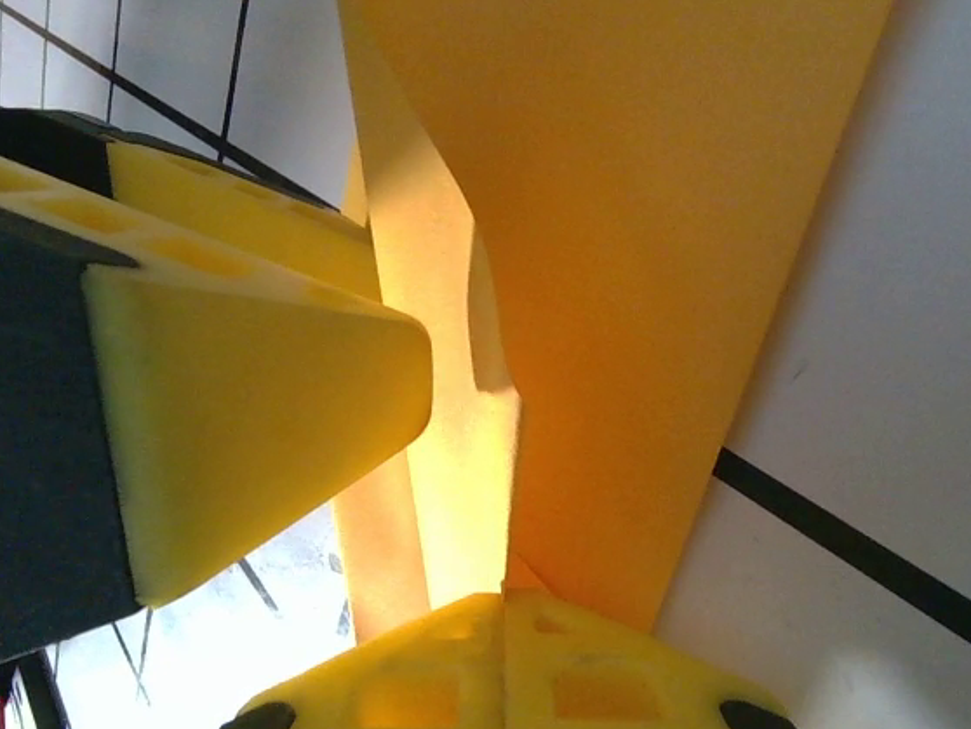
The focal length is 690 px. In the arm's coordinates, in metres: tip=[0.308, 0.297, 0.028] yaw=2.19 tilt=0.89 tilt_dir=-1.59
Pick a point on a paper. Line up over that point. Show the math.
Paper: at (662, 213)
Going straight down, the gripper lands at: (577, 602)
Offset right in the picture ~ 0.019 m
Offset up in the picture ~ 0.055 m
Picture right, in the arm's axes = (cos(yaw), sin(yaw)) = (cos(2.19), sin(2.19)) = (-0.580, 0.814)
Picture up, in the arm's axes = (-sin(yaw), cos(yaw)) = (-0.814, -0.580)
Move = offset right * picture right + offset up * picture up = 0.019 * (-0.580, 0.814) + 0.055 * (-0.814, -0.580) = (-0.056, -0.016) m
Goal = tip + move = (0.308, 0.297) + (-0.056, -0.016) = (0.252, 0.281) m
Length of the move = sqrt((-0.056)**2 + (-0.016)**2) = 0.058 m
Lined up to begin with (within 0.02 m)? 0.058 >= 0.02, so no
